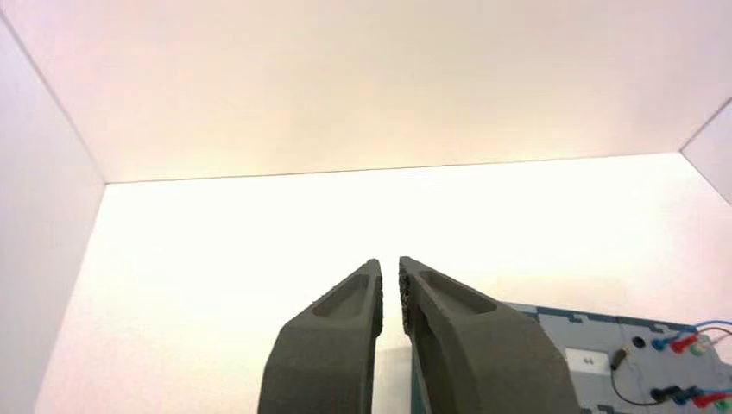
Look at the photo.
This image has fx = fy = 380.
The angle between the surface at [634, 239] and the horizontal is 0°.
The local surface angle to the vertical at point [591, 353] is 89°.
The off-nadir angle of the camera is 38°.
